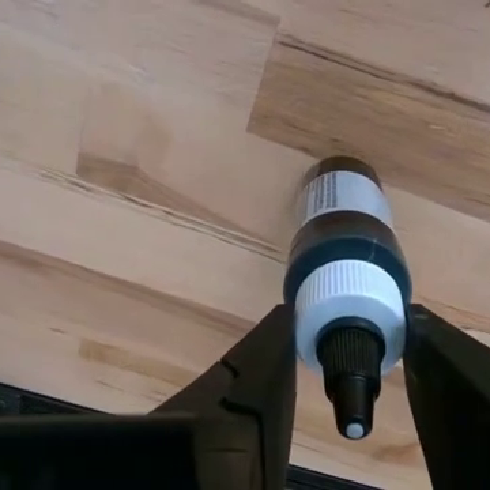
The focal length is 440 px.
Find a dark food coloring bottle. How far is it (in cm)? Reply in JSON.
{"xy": [347, 274], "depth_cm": 10.3}
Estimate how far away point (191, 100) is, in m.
0.172
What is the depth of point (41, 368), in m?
0.238
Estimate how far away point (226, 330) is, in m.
0.222
